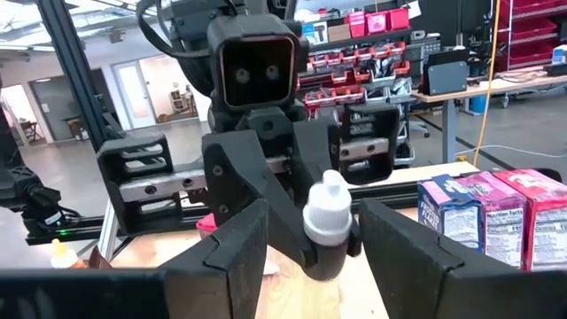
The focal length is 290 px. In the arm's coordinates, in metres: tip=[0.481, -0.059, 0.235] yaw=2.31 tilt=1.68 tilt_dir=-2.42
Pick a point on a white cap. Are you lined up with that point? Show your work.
White cap: pixel (328, 217)
Going straight down, the gripper lands at: (312, 210)
Error right in the image ≈ 0.005 m
Error up in the image ≈ -0.008 m
Image right, in the arm's axes = (cos(yaw), sin(yaw)) = (cos(2.31), sin(2.31)) = (-0.674, 0.739)
Image up, in the arm's axes = (-sin(yaw), cos(yaw)) = (-0.739, -0.674)
Move = error right × image right + error up × image up = 0.005 × (-0.674, 0.739) + (-0.008) × (-0.739, -0.674) = (0.003, 0.009) m
New position = tip + move = (0.481, -0.059) + (0.003, 0.009) = (0.484, -0.050) m
Distance to move = √(0.003² + 0.009²) = 0.009 m
Lined up (within 0.02 m)? 0.009 < 0.02, so yes
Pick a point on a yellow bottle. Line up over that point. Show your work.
Yellow bottle: pixel (66, 260)
Going straight down, the gripper lands at: (312, 210)
Error right in the image ≈ -0.333 m
Error up in the image ≈ 0.243 m, ignoring height (the point only appears below the landing spot because of the viewpoint)
Image right, in the arm's axes = (cos(yaw), sin(yaw)) = (cos(2.31), sin(2.31)) = (-0.674, 0.739)
Image up, in the arm's axes = (-sin(yaw), cos(yaw)) = (-0.739, -0.674)
Move = error right × image right + error up × image up = -0.333 × (-0.674, 0.739) + 0.243 × (-0.739, -0.674) = (0.045, -0.410) m
New position = tip + move = (0.481, -0.059) + (0.045, -0.410) = (0.526, -0.469) m
Distance to move = √(0.045² + (-0.410)²) = 0.412 m
Lined up before moving (within 0.02 m)? 0.412 ≥ 0.02, so no
